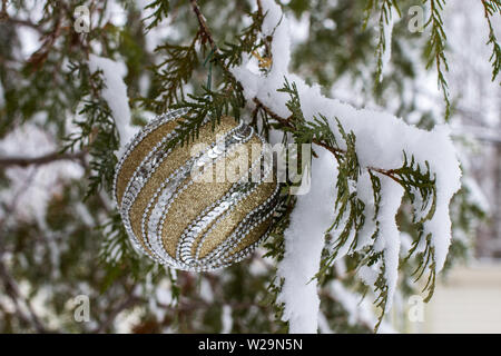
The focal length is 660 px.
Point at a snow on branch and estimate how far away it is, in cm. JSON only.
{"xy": [115, 96], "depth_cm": 40.5}
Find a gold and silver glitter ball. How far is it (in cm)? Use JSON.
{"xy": [196, 194], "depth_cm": 29.5}
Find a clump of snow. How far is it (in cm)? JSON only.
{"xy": [306, 246], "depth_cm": 31.5}
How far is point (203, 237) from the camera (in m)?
0.305
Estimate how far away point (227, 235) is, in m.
0.307
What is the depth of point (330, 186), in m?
0.312
